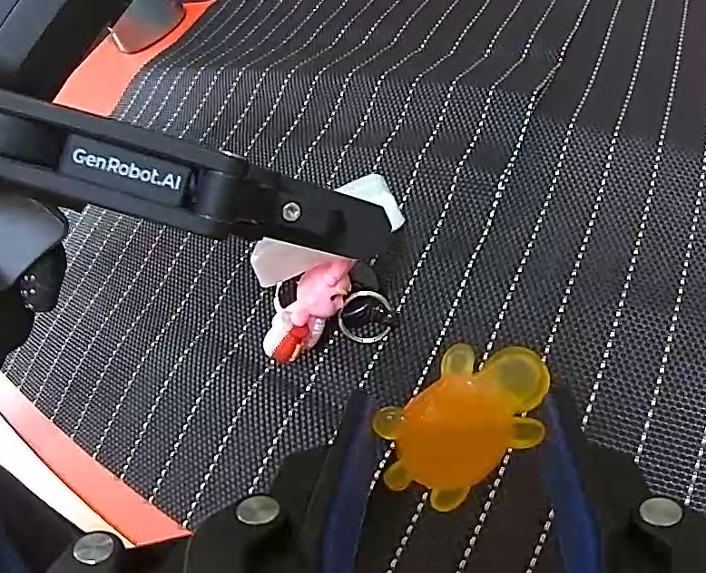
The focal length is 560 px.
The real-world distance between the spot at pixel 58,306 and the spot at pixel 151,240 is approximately 2.7 in.
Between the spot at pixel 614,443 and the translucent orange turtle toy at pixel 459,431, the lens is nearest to the translucent orange turtle toy at pixel 459,431.
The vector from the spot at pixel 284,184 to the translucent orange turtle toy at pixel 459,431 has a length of 3.3 in.
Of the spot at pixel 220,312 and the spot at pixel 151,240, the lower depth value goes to the spot at pixel 220,312.
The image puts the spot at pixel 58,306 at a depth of 11.1 in.
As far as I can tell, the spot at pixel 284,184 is 6.1 in from the camera.
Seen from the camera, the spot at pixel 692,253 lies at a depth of 7.1 in.
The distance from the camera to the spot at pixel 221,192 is 4.9 in.
